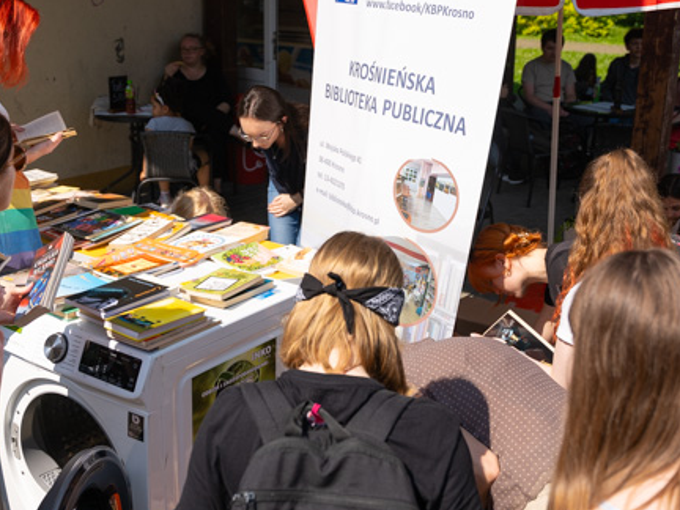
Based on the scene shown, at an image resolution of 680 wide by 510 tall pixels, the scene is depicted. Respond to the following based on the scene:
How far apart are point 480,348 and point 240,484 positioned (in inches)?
35.1

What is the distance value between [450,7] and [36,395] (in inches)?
76.9

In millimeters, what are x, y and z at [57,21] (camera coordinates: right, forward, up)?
(-2376, 6743, 1965)

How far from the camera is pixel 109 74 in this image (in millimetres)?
7225

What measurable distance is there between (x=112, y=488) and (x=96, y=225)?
5.26 ft

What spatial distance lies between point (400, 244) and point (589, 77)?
8.60 m

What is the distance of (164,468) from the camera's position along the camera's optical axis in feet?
7.88

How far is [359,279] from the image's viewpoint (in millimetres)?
1938

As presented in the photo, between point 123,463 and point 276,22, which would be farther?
point 276,22

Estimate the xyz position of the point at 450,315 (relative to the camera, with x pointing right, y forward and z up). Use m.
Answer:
(0.43, 3.13, -0.23)

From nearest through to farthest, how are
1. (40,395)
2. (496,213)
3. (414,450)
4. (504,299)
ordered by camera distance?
(414,450) → (40,395) → (504,299) → (496,213)

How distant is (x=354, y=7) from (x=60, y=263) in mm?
1761

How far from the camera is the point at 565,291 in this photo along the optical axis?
281cm

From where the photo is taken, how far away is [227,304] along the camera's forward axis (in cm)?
264

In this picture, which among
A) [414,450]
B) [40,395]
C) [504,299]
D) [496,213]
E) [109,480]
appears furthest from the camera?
[496,213]

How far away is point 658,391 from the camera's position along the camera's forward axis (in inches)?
50.1

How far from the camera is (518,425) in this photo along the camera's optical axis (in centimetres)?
210

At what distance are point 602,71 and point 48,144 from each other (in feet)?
57.0

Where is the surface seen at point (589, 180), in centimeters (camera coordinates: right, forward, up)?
(89, 290, 27)

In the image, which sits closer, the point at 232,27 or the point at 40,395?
the point at 40,395

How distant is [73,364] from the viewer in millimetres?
2422

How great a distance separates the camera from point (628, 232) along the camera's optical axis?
273 cm

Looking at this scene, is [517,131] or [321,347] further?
[517,131]
